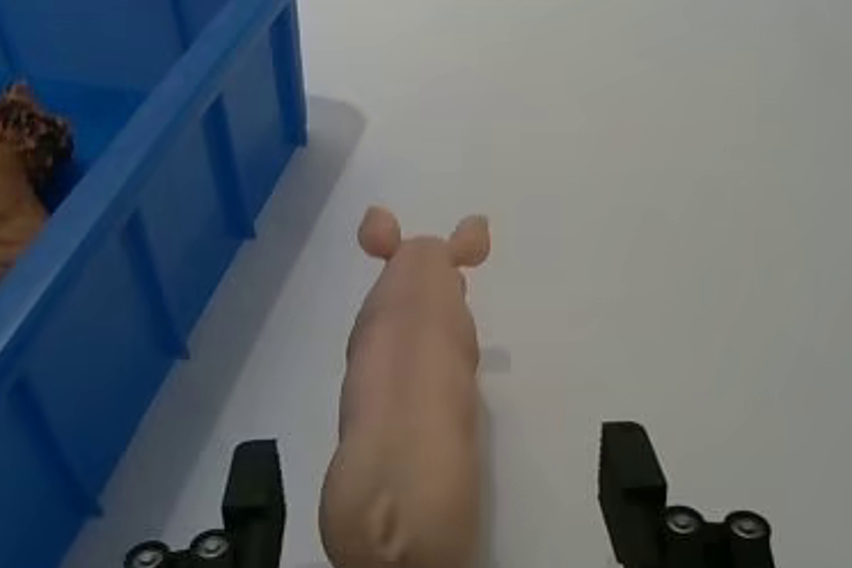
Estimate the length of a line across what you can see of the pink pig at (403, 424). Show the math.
True span ≈ 2.6 cm
Edge pixels: (340, 419), (474, 431)
Apparent span = √((474 - 340)² + (431 - 419)²) = 135 px
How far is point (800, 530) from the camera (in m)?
0.21
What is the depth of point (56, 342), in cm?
17.9
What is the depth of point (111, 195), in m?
0.18
